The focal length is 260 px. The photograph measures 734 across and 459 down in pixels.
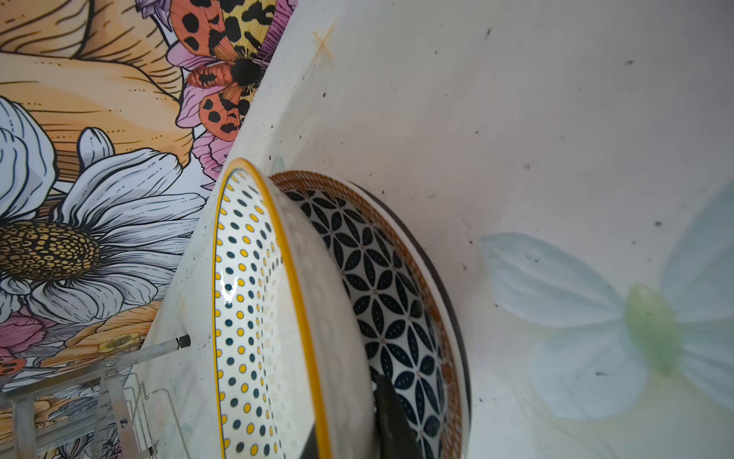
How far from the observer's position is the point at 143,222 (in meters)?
0.313

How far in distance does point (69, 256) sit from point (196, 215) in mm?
133

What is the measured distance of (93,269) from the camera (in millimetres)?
324

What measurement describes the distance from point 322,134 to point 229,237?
9.9 centimetres

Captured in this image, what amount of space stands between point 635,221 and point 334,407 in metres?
0.128

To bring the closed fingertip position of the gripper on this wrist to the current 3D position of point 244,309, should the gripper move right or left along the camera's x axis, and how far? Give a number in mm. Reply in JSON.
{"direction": "left", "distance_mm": 89}

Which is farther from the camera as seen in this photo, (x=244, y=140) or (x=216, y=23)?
(x=244, y=140)

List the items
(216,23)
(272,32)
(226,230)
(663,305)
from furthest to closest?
(272,32), (216,23), (226,230), (663,305)

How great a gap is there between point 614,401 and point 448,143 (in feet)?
0.426

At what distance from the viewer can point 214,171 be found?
12.26 inches

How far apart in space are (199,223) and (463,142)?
33.3 cm

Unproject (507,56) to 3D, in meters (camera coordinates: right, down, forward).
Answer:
(0.071, -0.084, 0.123)

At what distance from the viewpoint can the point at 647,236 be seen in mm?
98

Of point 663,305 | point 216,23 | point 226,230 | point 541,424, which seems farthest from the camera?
point 216,23

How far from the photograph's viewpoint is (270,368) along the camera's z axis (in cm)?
19.1

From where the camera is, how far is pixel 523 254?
122mm

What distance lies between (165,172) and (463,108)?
30.3 centimetres

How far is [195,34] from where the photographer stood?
208 millimetres

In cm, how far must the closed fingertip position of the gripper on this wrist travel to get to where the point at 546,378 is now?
9.1

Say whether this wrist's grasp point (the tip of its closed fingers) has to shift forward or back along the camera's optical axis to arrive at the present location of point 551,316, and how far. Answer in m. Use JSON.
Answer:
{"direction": "forward", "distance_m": 0.022}

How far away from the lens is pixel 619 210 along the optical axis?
102 mm

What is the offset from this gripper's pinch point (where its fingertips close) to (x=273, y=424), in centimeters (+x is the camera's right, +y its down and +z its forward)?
(-6.1, 7.0, 8.9)

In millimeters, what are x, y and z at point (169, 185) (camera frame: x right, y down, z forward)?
(-218, -62, 295)

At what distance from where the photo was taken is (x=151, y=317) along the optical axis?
476 millimetres

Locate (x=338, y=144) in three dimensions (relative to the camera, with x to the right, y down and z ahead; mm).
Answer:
(-16, -67, 189)

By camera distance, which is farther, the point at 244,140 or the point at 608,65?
the point at 244,140

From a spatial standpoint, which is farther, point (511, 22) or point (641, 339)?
point (511, 22)
